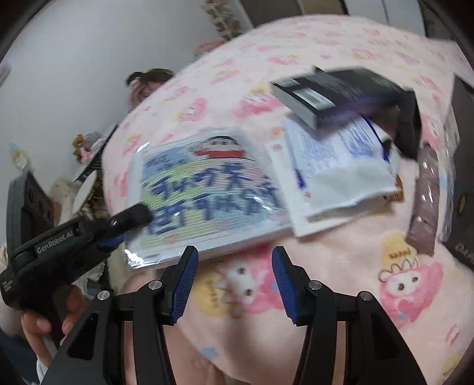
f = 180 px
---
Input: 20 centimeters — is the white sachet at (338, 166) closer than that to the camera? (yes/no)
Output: Yes
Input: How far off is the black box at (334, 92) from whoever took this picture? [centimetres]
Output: 14.6 centimeters
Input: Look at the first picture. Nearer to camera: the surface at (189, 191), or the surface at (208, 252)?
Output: The surface at (208, 252)
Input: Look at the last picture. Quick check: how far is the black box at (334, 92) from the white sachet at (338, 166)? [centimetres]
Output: 9.1 centimeters
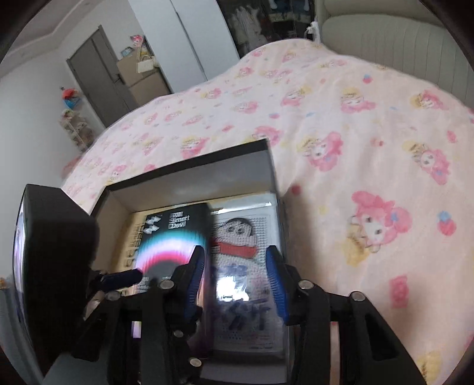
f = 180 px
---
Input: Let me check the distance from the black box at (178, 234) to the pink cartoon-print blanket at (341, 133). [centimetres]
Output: 30.6 centimeters
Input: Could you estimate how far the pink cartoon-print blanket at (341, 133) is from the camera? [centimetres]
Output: 26.3 centimeters
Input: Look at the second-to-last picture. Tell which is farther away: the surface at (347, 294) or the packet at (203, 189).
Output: The packet at (203, 189)
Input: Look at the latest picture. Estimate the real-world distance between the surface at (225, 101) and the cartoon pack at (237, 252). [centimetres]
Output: 60.8 centimeters
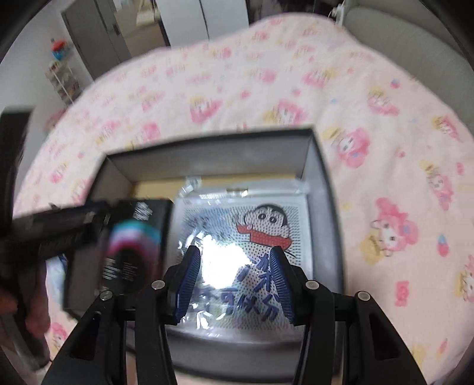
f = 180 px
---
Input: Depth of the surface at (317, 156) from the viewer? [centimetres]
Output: 17.9 centimeters
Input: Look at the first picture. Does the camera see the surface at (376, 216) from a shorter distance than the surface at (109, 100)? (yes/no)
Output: Yes
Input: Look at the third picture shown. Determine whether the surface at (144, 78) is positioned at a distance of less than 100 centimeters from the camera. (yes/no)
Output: Yes
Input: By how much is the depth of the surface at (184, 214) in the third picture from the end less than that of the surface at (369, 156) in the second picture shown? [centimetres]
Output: 5.8 centimeters
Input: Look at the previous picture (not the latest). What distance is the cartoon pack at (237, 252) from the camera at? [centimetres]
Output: 20.0 centimeters
